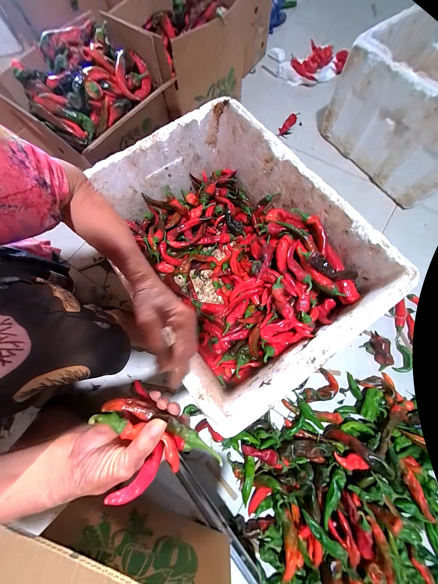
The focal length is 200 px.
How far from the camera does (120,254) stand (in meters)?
0.294

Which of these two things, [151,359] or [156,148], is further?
[151,359]

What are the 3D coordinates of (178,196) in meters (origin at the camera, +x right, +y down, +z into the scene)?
(-0.122, -0.284, 0.603)

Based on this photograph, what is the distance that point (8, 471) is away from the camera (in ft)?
0.698

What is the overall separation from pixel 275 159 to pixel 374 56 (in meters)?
0.497

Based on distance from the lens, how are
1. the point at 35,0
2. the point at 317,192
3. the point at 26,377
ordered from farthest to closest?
the point at 35,0 → the point at 317,192 → the point at 26,377

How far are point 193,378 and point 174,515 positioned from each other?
314 mm

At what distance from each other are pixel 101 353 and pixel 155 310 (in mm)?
107

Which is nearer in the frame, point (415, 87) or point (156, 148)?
point (156, 148)

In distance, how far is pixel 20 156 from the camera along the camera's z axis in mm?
224

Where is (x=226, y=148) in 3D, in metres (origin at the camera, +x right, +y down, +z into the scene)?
(0.021, -0.406, 0.572)

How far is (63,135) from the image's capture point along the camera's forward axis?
472 mm

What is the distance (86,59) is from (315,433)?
1042mm

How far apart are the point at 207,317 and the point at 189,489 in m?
0.358

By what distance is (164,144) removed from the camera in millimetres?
474

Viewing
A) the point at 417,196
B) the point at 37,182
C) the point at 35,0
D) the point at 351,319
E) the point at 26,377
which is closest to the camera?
the point at 26,377

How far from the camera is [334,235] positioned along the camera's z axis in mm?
445

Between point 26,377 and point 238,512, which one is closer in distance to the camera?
point 26,377

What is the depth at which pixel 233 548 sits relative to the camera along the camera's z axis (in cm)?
39.8

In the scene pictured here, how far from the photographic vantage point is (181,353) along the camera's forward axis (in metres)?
0.246

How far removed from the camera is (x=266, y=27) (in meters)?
0.849

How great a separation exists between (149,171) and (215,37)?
0.441 m

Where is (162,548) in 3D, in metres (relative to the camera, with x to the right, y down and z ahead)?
(-0.091, 0.415, 0.326)
